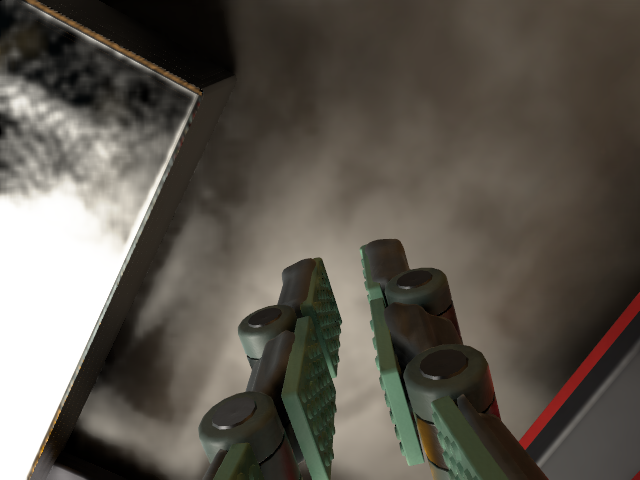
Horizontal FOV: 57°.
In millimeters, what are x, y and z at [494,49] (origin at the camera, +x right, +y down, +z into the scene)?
(66, -72, 222)

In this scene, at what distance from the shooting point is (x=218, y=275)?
0.846ft

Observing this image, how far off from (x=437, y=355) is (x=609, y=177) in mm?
163

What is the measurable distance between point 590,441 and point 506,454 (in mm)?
111

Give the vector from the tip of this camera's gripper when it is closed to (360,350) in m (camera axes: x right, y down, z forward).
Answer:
(0.009, 0.030, 0.097)

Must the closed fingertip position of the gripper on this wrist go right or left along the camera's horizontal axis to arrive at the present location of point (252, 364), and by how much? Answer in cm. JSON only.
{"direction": "left", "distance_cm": 2.7}

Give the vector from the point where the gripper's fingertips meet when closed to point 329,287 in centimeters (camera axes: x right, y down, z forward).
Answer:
(-0.6, -0.6, 1.6)

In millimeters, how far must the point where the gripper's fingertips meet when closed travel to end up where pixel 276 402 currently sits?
50

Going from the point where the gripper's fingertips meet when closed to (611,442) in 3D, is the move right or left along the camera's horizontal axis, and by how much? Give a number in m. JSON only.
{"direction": "right", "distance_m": 0.079}

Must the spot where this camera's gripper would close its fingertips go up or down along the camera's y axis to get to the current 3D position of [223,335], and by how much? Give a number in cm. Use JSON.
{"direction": "down", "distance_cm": 2.3}

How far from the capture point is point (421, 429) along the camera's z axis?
111 millimetres

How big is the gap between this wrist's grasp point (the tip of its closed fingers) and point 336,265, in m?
0.084

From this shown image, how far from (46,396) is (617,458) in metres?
0.193

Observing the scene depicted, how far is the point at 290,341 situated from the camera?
0.138 meters

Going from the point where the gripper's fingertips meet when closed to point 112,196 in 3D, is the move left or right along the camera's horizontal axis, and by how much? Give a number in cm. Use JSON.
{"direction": "left", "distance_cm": 7.4}

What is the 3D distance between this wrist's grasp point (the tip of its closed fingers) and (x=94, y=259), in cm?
8.7

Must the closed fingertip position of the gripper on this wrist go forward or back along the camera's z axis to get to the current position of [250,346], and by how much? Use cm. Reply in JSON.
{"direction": "back", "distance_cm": 2.2}

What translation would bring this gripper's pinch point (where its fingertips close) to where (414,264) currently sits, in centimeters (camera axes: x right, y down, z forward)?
(3.2, -1.0, 8.2)

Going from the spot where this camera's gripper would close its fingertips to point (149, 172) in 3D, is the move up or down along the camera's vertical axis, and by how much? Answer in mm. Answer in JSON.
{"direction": "up", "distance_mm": 42}

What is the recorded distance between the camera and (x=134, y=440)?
0.951ft
